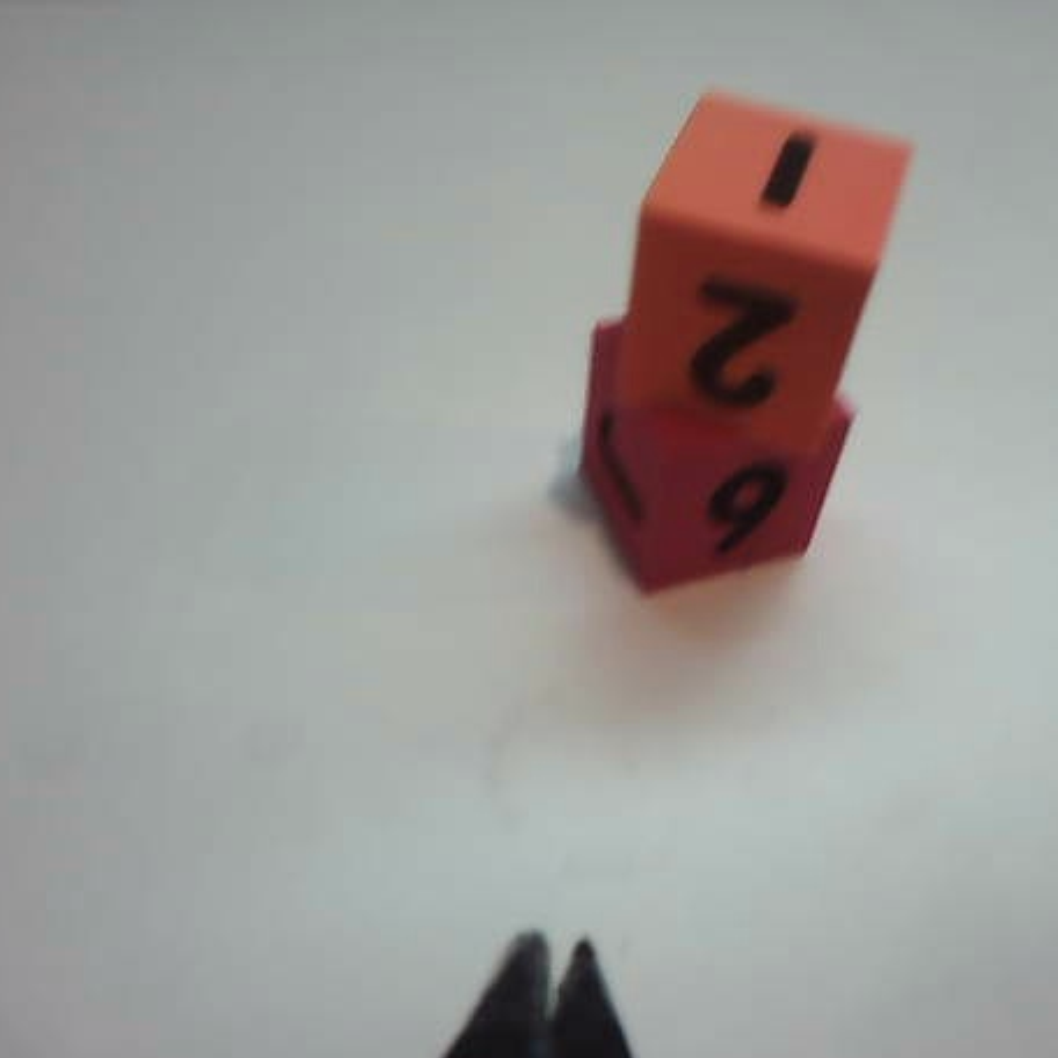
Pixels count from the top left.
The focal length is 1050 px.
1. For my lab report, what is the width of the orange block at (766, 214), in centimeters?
About 4.8 cm.
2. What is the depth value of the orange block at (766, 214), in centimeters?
About 21.7 cm.
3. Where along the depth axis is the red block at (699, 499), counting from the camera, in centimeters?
About 25.9 cm.
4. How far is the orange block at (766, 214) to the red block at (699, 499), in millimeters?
About 72 mm.
